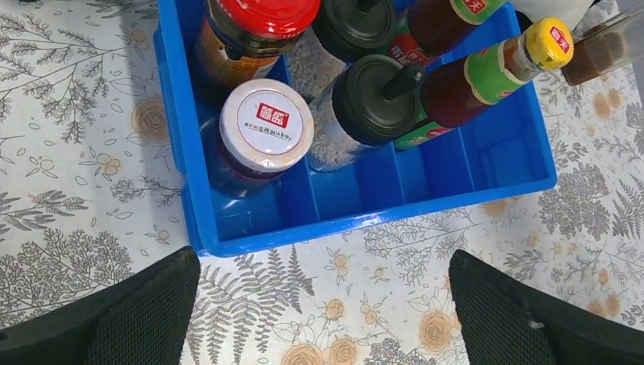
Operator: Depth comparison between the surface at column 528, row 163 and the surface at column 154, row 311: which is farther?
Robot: surface at column 528, row 163
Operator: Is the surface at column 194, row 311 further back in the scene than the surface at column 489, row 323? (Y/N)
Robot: Y.
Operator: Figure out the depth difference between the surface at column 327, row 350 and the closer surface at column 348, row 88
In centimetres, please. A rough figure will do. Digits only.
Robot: 7
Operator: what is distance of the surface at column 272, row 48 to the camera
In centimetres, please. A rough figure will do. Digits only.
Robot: 27
